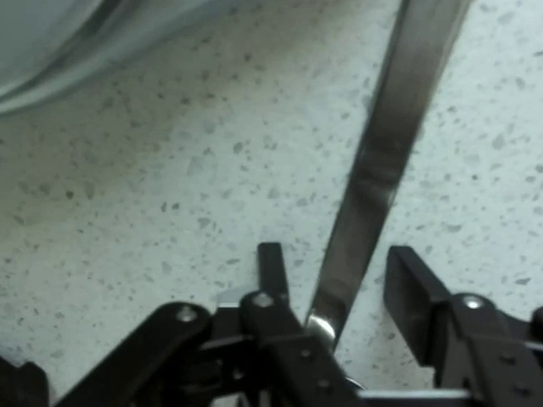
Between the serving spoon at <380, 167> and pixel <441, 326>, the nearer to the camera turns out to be pixel <441, 326>.
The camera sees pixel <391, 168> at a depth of 0.158 meters.
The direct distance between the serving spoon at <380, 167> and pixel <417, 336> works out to 0.050 meters.
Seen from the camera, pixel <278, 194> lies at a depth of 0.160 meters.
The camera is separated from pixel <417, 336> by 0.143 meters.
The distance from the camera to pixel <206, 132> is 0.151 meters.
